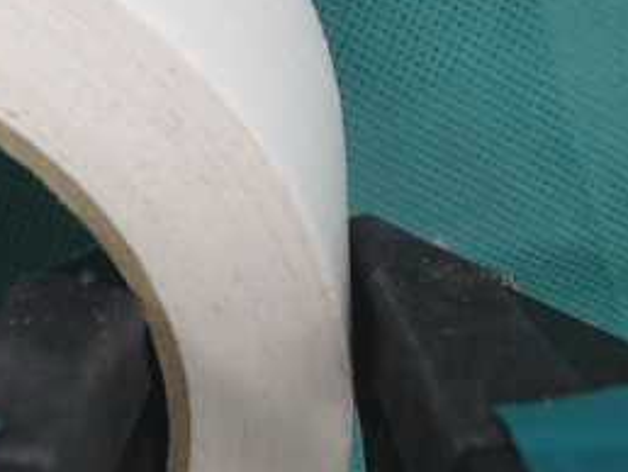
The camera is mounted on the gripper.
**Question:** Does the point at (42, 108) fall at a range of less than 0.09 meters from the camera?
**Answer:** No

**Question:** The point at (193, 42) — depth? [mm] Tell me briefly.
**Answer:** From where the picture was taken, the point at (193, 42) is about 111 millimeters away.

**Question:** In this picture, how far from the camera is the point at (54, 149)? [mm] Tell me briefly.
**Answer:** Looking through the camera, the point at (54, 149) is about 114 millimeters away.

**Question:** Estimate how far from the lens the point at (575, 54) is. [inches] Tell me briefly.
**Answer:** The depth of the point at (575, 54) is 6.3 inches.

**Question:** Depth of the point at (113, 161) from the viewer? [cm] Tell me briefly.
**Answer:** Seen from the camera, the point at (113, 161) lies at a depth of 11.5 centimeters.

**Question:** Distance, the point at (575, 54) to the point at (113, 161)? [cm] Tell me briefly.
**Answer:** As the crow flies, the point at (575, 54) to the point at (113, 161) is 6.2 centimeters.

